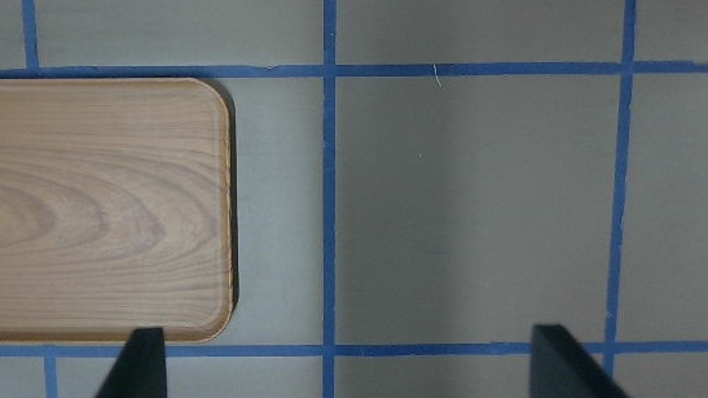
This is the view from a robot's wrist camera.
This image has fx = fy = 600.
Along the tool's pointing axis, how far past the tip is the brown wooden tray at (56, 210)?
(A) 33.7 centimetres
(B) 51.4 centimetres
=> (A)
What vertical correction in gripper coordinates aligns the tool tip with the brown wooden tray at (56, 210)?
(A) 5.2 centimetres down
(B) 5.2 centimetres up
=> (A)
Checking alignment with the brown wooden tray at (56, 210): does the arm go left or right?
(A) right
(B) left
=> (B)
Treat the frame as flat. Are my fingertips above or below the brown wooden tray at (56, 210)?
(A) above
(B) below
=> (B)
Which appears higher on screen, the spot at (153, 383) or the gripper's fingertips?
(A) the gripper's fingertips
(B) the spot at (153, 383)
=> (A)
